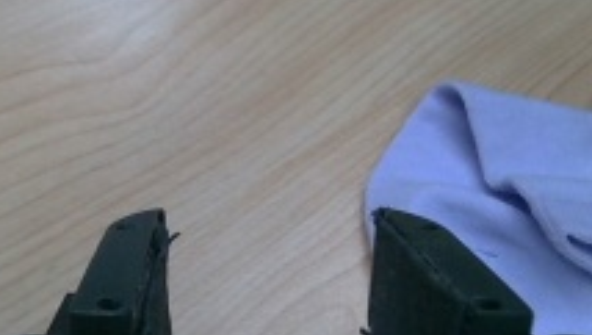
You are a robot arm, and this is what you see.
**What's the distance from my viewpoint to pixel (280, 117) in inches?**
Around 7.8 inches.

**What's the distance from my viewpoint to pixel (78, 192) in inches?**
Around 6.6 inches.

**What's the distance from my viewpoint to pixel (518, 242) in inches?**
Around 6.8 inches.

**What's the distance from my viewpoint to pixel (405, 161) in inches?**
Around 7.4 inches.

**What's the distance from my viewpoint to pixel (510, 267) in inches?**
Around 6.6 inches.

